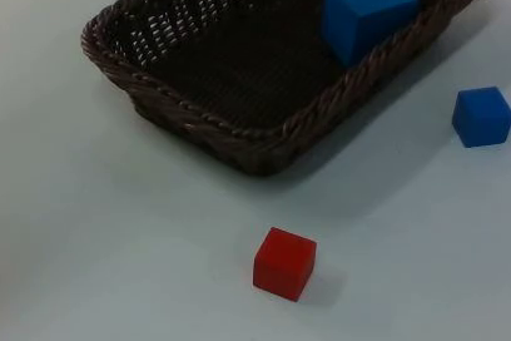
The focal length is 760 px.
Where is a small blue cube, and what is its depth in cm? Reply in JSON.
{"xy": [482, 115], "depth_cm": 52.0}
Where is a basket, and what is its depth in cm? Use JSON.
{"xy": [175, 109], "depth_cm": 49.8}
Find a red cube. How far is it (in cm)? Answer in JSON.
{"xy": [284, 263], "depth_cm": 45.1}
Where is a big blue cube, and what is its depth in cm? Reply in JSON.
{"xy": [366, 11], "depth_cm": 54.5}
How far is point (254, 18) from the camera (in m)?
0.642
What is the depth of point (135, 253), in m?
0.501
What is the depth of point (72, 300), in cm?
48.0
